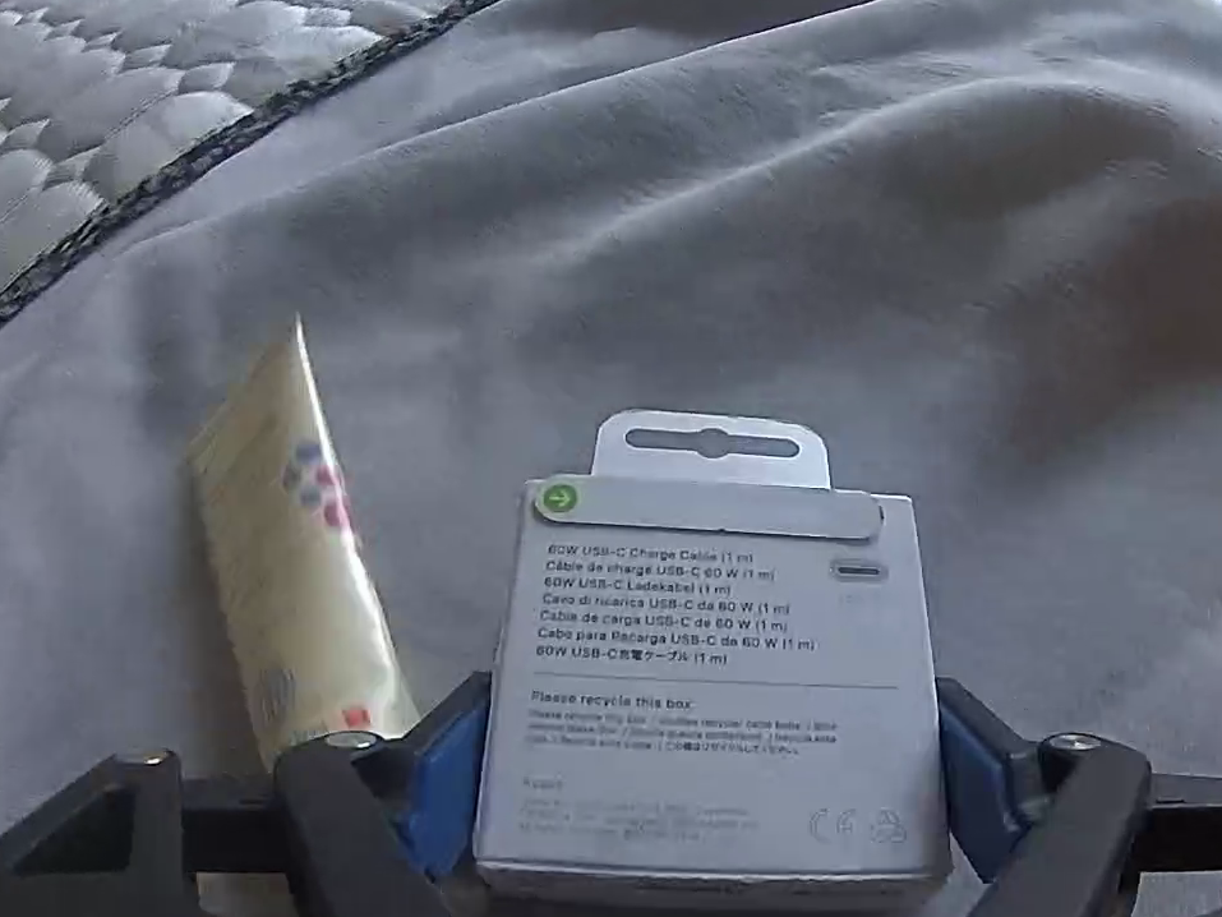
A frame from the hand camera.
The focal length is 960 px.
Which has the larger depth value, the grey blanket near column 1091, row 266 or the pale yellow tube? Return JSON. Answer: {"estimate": "grey blanket"}
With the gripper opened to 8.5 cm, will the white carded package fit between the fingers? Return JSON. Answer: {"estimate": true}
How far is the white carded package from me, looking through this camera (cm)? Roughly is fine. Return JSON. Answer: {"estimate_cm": 12}
